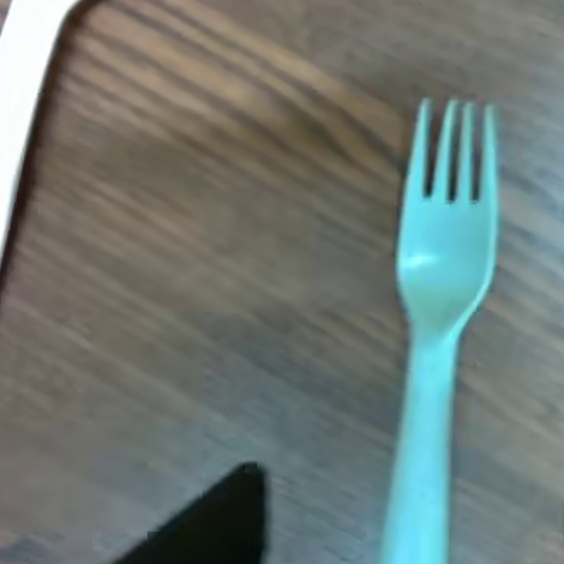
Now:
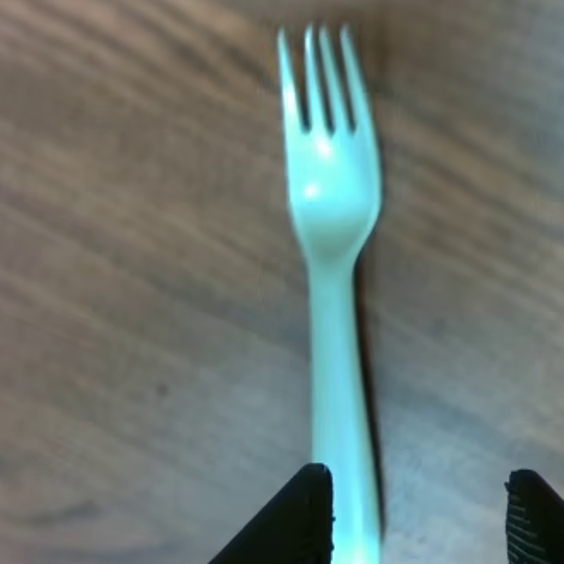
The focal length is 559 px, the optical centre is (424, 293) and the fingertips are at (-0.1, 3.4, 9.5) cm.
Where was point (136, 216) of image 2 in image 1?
[243, 292]
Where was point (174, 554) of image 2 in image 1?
out of view
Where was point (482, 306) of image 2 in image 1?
out of view
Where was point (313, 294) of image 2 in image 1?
[413, 355]
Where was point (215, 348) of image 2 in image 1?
[308, 432]
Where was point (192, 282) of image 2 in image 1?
[294, 360]
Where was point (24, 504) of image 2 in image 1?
out of view
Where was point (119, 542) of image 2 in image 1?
out of view
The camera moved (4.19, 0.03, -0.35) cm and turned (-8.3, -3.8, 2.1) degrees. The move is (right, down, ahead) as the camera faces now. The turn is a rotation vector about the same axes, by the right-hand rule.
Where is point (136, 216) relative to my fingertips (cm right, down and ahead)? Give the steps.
Same point in image 1: (243, 292)
Lens distortion: small
Corrected for the turn = (243, 292) rotated by (8.3, 3.8, -2.1) degrees = (280, 217)
Parallax in x = 280 - 136 = 144 px
Pixels from centre = 280 - 424 = -144 px
Depth = (focal length · move right - pixels from centre · move ahead) / parallax = (559 · 4.19 - (-144) · (-0.35)) / 144 = (2342.21 - 50.4) / 144 = 2291.81 / 144 = 15.9 cm
Right of the camera = (x - centre x) · depth / focal length = (136 - 424) · 15.9 / 559 = -8.2 cm
Down from the camera = (y - centre y) · depth / focal length = (216 - 293) · 15.9 / 559 = -2.2 cm
From the fingertips = (right, down, depth) - fingertips = (-8.2, -2.2, 15.9) - (-0.1, 3.4, 9.5) = (-8.1, -5.6, 6.4) cm
Between the fingers? no
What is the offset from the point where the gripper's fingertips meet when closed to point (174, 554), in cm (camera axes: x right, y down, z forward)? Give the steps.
Same point in image 1: out of view, so can't triangulate
Depth ≈ 18.9 cm
Right of the camera ≈ -8.6 cm
Down from the camera ≈ 8.9 cm
From the fingertips = (right, down, depth) - fingertips = (-8.6, 8.9, 18.9) - (-0.1, 3.4, 9.5) = (-8.5, 5.5, 9.4) cm
Between the fingers? no
